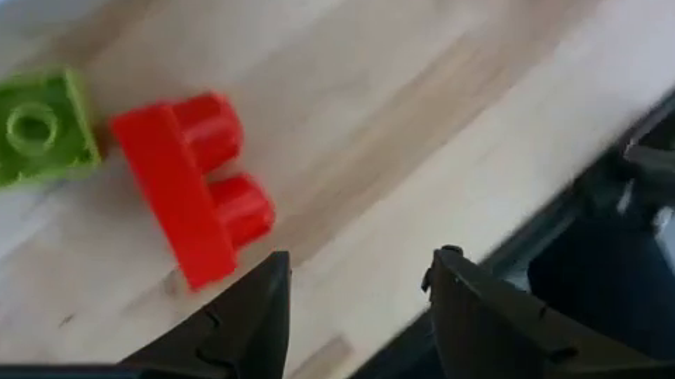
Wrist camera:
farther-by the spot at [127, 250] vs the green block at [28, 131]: 3.6 centimetres.
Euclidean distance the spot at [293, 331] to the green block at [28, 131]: 13.2 centimetres.
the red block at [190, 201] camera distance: 14.4 centimetres.
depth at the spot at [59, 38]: 14.8 centimetres.
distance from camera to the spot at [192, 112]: 14.4 centimetres.
